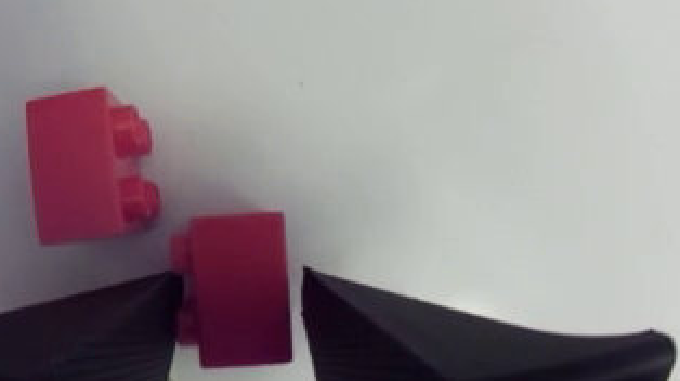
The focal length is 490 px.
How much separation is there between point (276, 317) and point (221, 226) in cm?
2.2

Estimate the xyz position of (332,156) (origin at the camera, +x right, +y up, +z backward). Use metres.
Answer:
(-0.002, 0.009, -0.133)

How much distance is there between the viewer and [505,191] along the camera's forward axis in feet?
0.473

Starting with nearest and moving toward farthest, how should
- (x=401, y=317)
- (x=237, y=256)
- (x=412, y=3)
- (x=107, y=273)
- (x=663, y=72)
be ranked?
(x=401, y=317)
(x=237, y=256)
(x=107, y=273)
(x=412, y=3)
(x=663, y=72)

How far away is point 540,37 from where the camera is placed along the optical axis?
0.151 meters

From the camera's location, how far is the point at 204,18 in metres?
0.128

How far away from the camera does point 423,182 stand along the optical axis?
0.454 feet

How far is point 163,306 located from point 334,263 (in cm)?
5.5

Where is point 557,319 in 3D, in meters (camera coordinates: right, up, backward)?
(0.072, -0.042, -0.147)

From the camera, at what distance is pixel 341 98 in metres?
0.135

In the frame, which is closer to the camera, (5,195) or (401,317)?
(401,317)

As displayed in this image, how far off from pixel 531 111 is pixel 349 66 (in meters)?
0.061

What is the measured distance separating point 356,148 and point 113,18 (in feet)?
0.255

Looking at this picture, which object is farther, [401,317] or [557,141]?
[557,141]

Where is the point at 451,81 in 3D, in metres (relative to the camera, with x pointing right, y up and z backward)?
(0.034, 0.032, -0.142)

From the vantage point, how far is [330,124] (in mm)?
133

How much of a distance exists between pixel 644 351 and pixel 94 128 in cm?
10.1

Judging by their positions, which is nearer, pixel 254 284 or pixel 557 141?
pixel 254 284

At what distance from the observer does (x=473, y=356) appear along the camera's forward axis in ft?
0.177

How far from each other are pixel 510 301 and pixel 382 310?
85 mm

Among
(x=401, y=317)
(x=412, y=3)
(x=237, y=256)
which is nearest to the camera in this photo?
(x=401, y=317)

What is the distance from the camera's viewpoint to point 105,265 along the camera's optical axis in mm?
118

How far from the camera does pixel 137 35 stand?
0.404 feet
